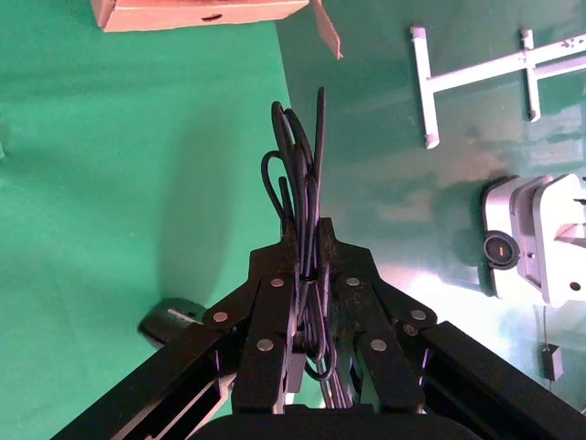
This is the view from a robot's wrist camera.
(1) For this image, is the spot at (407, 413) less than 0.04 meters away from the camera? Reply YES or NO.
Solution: NO
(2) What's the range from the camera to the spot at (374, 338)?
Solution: ~0.090 meters
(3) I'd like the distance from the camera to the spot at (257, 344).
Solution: ~0.089 meters
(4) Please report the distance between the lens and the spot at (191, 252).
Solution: ~0.358 meters
